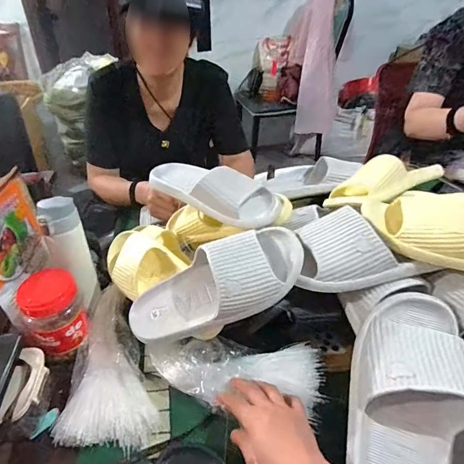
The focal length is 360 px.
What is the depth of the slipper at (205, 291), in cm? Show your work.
Opposite edges: (129, 327), (302, 245)
True size across the line of sight ≈ 26.8 cm
Apparent size = √((302 - 129)² + (327 - 245)²) = 191 px
Depth = focal length · true size / apparent size = 360 · 26.8 / 191 = 50.5 cm
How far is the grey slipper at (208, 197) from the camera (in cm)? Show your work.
Opposite edges: (155, 166), (274, 222)
True size across the line of sight ≈ 22.8 cm
Apparent size = √((274 - 155)² + (222 - 166)²) = 132 px
Depth = focal length · true size / apparent size = 360 · 22.8 / 132 = 62.2 cm
